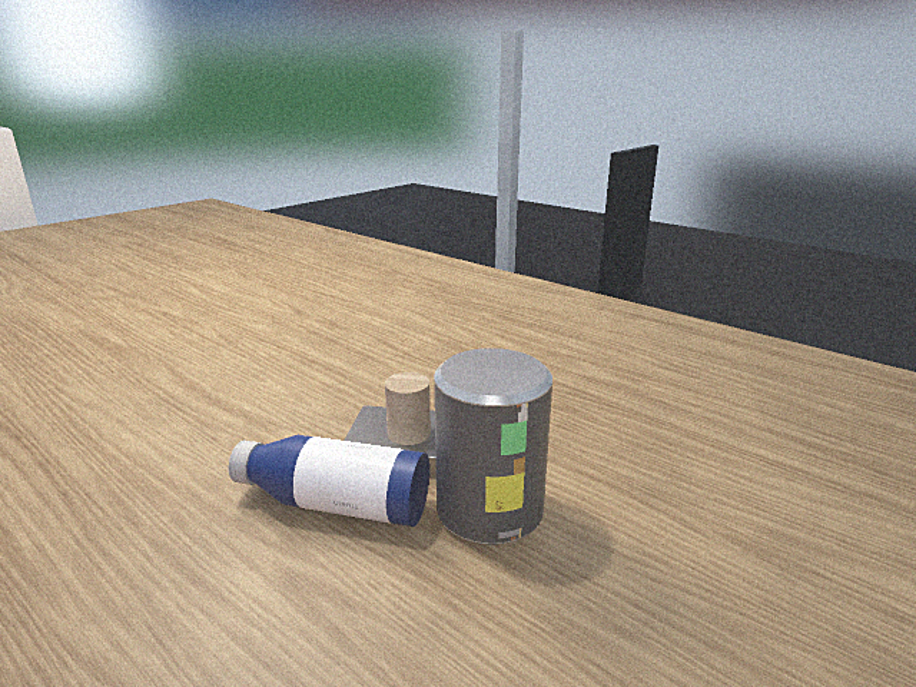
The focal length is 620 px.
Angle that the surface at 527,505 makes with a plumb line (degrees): 0 deg
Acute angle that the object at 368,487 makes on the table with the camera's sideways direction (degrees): 14 deg
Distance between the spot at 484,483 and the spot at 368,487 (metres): 0.08m
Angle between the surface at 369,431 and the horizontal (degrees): 0 deg
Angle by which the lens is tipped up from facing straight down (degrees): 66 deg
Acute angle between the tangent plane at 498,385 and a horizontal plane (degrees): 0 deg
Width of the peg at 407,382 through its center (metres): 0.03m
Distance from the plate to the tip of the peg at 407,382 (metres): 0.05m
